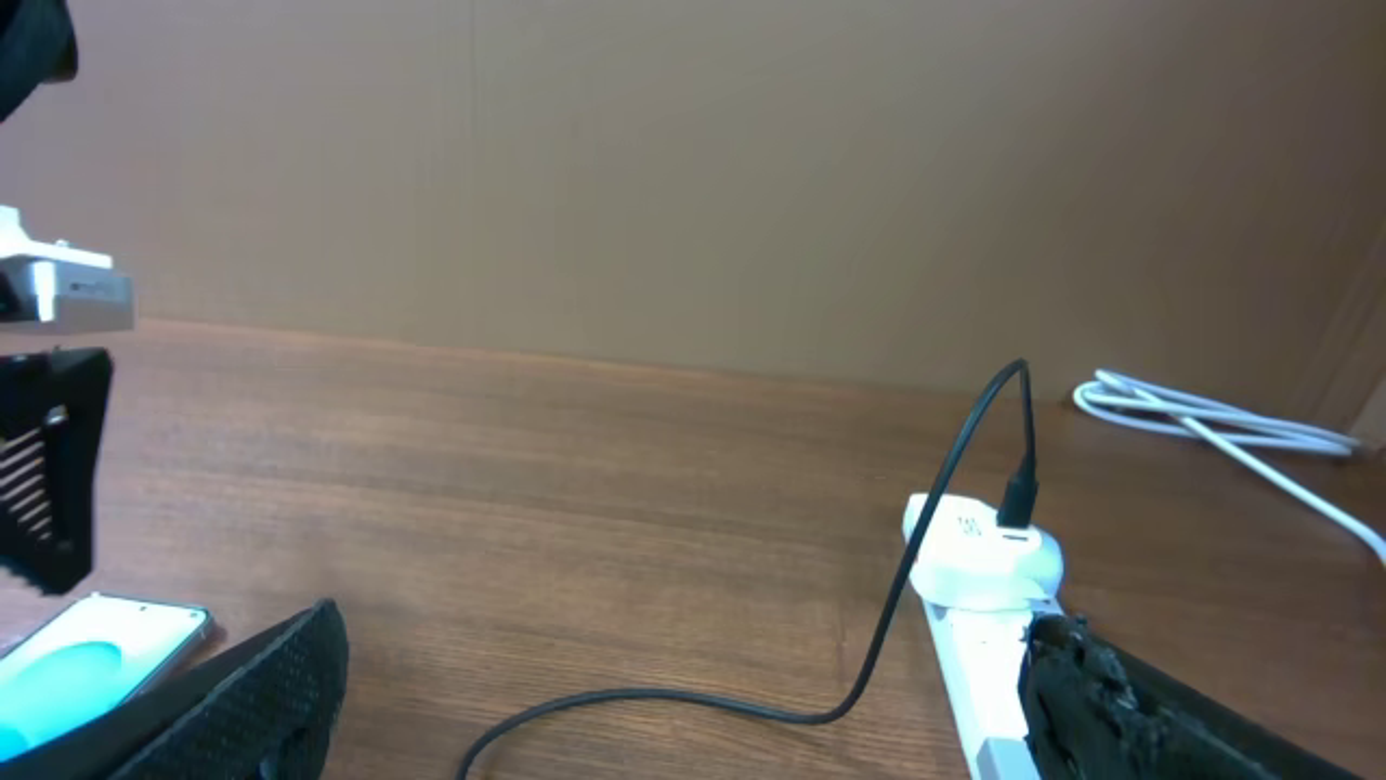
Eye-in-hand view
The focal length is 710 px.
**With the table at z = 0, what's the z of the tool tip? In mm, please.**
189 millimetres

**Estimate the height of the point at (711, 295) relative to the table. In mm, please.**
70 millimetres

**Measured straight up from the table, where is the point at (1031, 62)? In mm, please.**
275 millimetres

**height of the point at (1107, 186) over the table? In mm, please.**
190 millimetres

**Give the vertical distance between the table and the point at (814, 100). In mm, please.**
236 millimetres

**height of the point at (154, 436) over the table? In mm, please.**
0 millimetres

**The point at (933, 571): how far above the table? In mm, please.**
43 millimetres

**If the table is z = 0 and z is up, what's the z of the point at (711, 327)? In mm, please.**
39 millimetres

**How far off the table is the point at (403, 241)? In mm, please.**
95 millimetres

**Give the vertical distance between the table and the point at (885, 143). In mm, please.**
208 millimetres

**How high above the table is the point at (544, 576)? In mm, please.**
0 millimetres

